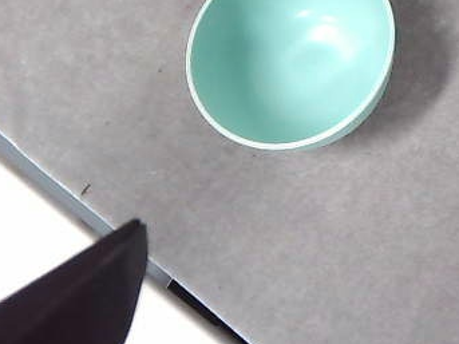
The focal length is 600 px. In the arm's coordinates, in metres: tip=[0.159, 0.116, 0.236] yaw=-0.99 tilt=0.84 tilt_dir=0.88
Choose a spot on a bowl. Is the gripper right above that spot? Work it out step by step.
Bowl: at (293, 39)
Spot straight below the gripper: (446, 314)
Gap right in the picture ≈ -0.081 m
Gap up in the picture ≈ 0.166 m
Picture right, in the arm's axes = (cos(yaw), sin(yaw)) = (cos(-0.99), sin(-0.99)) = (0.549, -0.836)
Picture up, in the arm's axes = (-sin(yaw), cos(yaw)) = (0.836, 0.549)
Move = gap right × picture right + gap up × picture up = -0.081 × (0.549, -0.836) + 0.166 × (0.836, 0.549) = (0.094, 0.159) m
Target = tip + move = (0.159, 0.116) + (0.094, 0.159) = (0.253, 0.275) m
Distance to move = √(0.094² + 0.159²) = 0.185 m
Lined up (within 0.02 m)? 0.185 ≥ 0.02, so no
